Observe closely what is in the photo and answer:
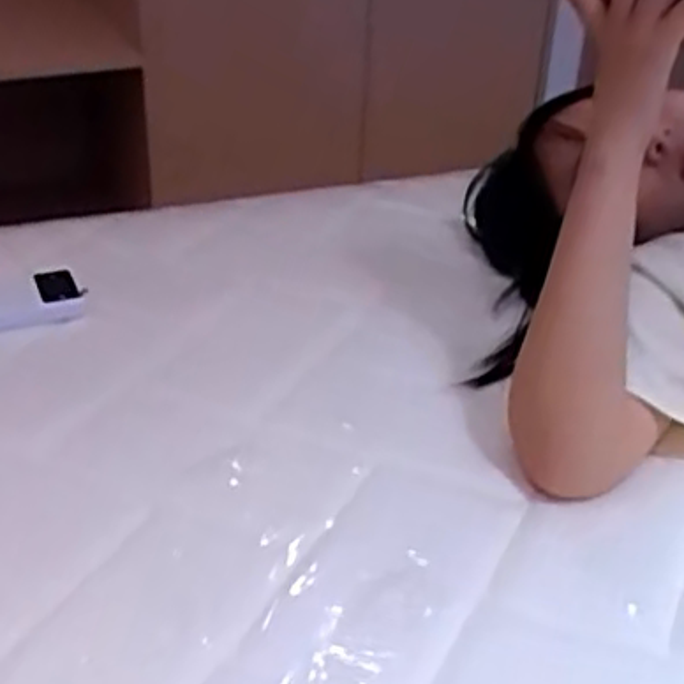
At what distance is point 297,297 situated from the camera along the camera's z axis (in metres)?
0.943

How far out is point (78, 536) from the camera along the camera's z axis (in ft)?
2.085

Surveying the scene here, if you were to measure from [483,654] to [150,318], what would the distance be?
46.5 centimetres

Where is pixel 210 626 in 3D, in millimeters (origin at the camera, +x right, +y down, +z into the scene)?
(-74, 160, 557)

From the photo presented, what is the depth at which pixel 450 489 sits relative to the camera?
0.693m

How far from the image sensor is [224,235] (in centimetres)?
108.8

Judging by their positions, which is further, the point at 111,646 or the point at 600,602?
the point at 600,602

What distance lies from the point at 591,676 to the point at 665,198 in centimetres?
49.7

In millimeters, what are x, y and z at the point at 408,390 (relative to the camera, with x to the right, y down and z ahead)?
(53, 39, 801)

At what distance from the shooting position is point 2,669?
0.539 m

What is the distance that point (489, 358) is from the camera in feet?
2.696

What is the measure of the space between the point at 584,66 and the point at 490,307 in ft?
0.774

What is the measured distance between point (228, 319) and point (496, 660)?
1.436 ft

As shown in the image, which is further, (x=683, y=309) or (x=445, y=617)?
(x=683, y=309)

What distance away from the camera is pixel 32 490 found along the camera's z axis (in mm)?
684

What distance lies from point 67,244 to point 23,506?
0.436 m

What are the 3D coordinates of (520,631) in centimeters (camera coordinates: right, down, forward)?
(10.3, 16.8, 57.9)

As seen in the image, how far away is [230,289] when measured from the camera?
956 millimetres

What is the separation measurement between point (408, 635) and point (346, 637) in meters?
0.035

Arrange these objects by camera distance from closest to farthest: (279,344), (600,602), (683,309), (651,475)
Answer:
(600,602) < (651,475) < (683,309) < (279,344)

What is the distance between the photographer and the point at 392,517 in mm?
649

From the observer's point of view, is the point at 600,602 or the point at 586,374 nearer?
the point at 600,602

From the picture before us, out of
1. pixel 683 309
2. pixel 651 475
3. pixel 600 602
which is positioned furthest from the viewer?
pixel 683 309
